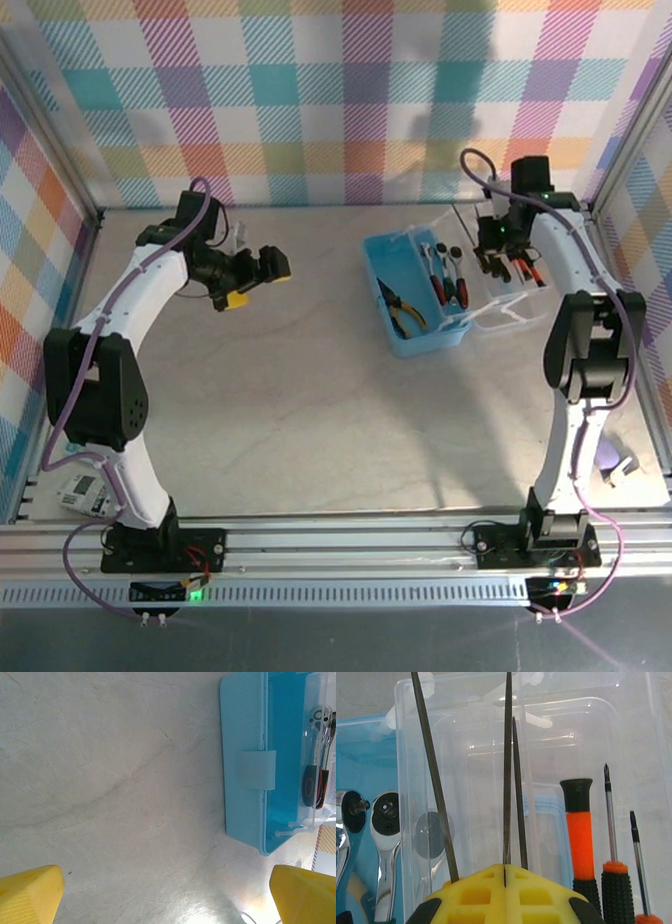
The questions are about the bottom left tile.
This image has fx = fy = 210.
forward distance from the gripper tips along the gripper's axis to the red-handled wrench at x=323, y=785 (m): 0.239
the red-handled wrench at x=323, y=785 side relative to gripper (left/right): right
